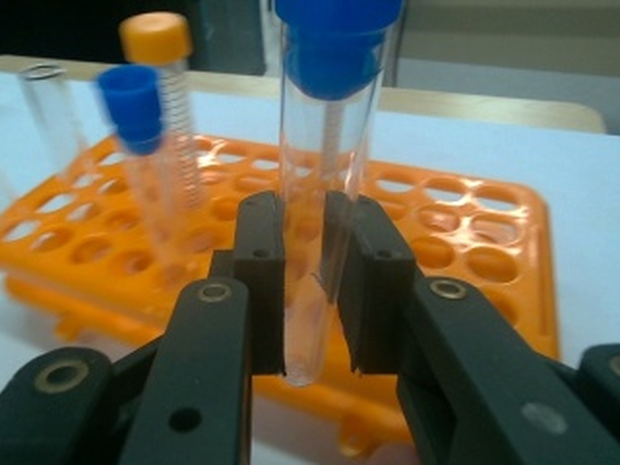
the orange rack at [64, 243] depth: 0.195 meters
the blue-capped tube at [345, 68] depth: 0.049 meters
the blue cap at [128, 82] depth: 0.107 meters
length (the blue cap at [128, 82]): 0.022 meters
the blue cap at [128, 82] width estimate: 0.013 meters
